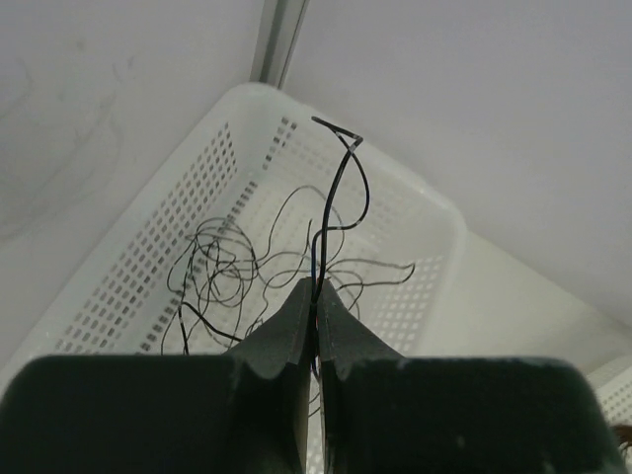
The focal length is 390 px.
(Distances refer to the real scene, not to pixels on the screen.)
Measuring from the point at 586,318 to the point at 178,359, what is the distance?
62.7 centimetres

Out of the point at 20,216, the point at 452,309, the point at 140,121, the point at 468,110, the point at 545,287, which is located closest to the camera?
the point at 20,216

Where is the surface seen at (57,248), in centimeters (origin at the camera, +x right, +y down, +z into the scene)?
(-15.9, 0.3, 23.4)

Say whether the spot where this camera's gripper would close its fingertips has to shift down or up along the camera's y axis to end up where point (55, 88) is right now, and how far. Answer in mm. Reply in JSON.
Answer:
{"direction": "up", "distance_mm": 83}

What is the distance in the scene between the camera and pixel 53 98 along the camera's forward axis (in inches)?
6.51

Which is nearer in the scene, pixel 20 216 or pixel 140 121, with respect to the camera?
pixel 20 216

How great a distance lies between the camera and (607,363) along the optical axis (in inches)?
19.82

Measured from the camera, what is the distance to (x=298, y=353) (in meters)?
0.079

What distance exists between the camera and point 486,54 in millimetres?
311

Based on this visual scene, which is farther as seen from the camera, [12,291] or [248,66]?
[248,66]

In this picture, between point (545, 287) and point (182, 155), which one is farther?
point (545, 287)

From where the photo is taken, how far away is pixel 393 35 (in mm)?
332

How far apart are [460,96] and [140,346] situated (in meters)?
0.376

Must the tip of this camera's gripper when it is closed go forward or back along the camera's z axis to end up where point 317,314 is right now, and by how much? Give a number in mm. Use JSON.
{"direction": "back", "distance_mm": 43}

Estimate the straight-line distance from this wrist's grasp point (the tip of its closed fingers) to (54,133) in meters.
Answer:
0.141

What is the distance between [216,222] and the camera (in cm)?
41.1

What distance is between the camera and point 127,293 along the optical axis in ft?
1.087

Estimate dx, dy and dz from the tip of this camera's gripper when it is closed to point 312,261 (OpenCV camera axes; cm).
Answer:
(-0.5, 0.2, 26.5)

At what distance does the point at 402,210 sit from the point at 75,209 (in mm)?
297

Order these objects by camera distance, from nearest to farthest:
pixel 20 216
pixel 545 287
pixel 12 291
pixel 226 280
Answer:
pixel 20 216 < pixel 12 291 < pixel 226 280 < pixel 545 287

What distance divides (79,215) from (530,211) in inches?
17.28

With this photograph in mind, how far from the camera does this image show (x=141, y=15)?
0.616 ft

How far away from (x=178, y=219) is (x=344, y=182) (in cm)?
17.7

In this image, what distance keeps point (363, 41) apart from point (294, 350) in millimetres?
342

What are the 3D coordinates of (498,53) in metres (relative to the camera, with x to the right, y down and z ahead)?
(0.143, -0.151, 0.306)

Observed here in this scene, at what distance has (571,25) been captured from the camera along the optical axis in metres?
0.268

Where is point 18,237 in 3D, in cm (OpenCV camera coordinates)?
(-15.2, -0.3, 19.5)
